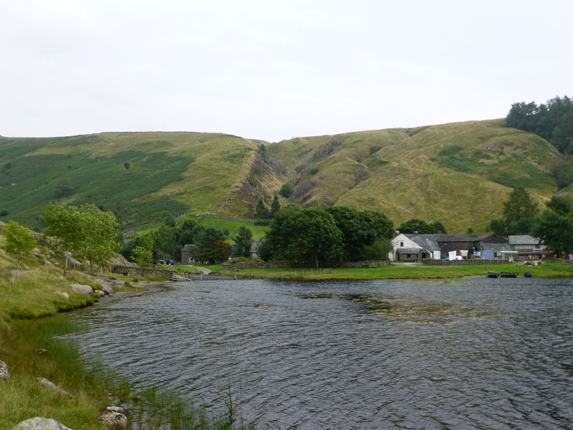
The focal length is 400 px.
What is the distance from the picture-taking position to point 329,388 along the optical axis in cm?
1967

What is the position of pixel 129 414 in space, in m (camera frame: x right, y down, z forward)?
(-6.20, 7.90, 15.73)

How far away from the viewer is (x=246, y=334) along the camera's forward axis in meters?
31.8

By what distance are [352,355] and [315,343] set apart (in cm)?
383

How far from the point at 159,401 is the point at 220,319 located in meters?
21.6

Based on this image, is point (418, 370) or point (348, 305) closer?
point (418, 370)

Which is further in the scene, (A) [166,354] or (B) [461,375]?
(A) [166,354]

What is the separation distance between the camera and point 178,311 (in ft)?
144

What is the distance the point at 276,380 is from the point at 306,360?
157 inches

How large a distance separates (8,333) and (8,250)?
1404 inches

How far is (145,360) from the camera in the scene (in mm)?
24219

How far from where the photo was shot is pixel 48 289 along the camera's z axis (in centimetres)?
4384

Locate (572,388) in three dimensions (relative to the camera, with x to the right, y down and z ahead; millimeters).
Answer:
(13993, 8494, 19422)

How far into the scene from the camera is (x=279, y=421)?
15781mm

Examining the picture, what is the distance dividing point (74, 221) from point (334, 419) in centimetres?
6295

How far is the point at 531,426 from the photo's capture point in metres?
15.3

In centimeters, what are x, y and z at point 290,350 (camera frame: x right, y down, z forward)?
(27, 914, 2688)

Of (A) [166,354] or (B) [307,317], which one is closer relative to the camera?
(A) [166,354]

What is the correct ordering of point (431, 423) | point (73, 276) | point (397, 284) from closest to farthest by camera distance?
point (431, 423) → point (73, 276) → point (397, 284)

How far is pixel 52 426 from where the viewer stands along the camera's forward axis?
35.3 ft

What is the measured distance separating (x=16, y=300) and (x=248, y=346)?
23647mm

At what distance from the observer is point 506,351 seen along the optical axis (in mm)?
25938

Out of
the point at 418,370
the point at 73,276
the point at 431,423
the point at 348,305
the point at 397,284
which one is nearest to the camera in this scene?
the point at 431,423
